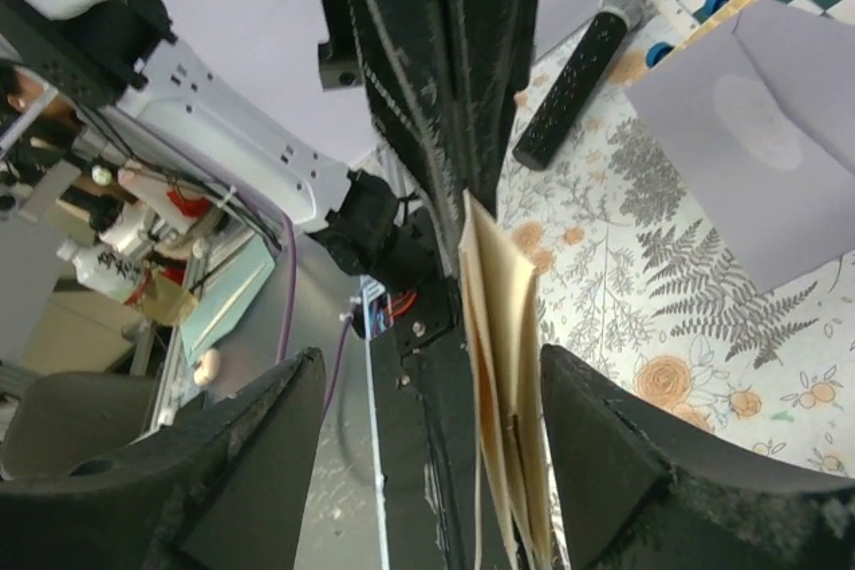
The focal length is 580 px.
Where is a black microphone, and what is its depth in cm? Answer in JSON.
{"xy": [571, 89], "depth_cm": 60.6}
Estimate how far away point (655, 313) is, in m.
0.45
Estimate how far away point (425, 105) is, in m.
0.16
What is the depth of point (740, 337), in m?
0.40
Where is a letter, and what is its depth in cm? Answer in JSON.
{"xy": [501, 397], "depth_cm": 13.3}
